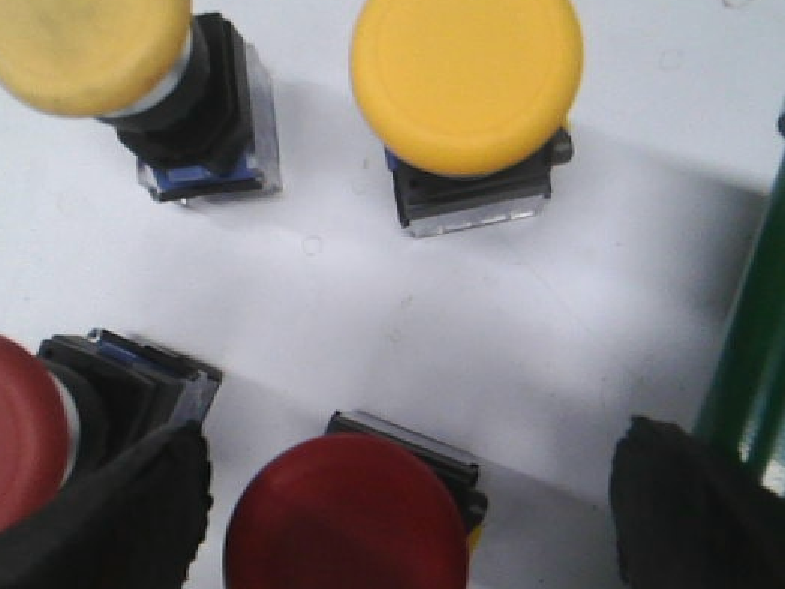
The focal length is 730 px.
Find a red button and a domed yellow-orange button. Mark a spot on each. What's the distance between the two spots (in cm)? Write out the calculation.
Red button: at (345, 553), depth ≈ 11.3 cm
Domed yellow-orange button: at (465, 63), depth ≈ 12.0 cm
Gap across the image ≈ 7.9 cm
Depth gap = 12.0 − 11.3 = 0.7 cm
Total distance = √(gap across the image² + depth gap²) = √(7.9² + 0.7²) = 7.9 cm
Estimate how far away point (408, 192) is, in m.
0.159
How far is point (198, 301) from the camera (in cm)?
19.6
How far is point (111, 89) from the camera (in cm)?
12.5
